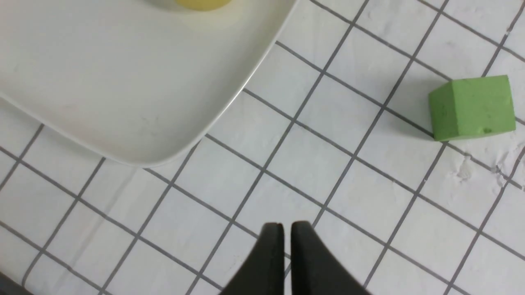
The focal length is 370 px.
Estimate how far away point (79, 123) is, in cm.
24.4
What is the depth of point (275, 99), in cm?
25.9
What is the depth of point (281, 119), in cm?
25.8
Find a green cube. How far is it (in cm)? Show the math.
Location: (471, 107)
Edges: (467, 78), (475, 138)
Apparent span = √((475 − 467)² + (138 − 78)²) = 61 px
Actual span ≈ 3.6 cm
Distance from the camera = focal length × actual span / apparent span = 370 × 3.6 / 61 = 21.8 cm
